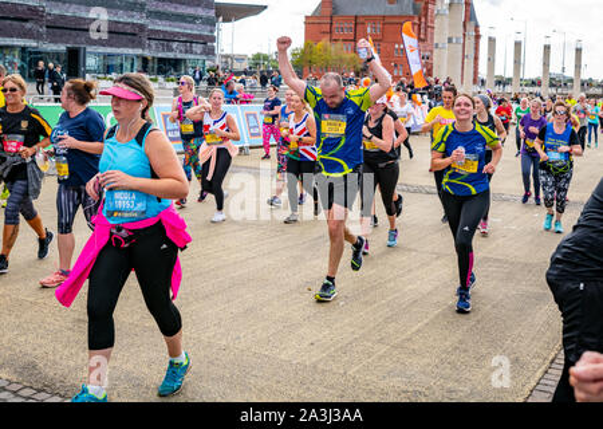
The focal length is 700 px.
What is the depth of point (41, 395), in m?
4.367
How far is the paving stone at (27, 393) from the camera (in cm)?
442.6
